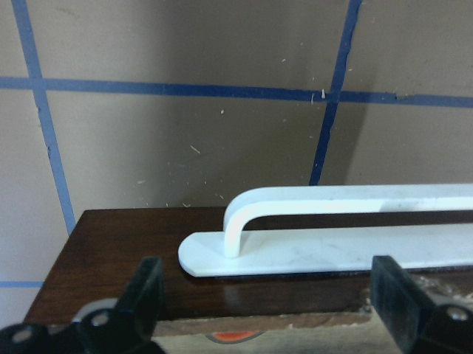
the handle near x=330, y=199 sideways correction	right: 1 inch
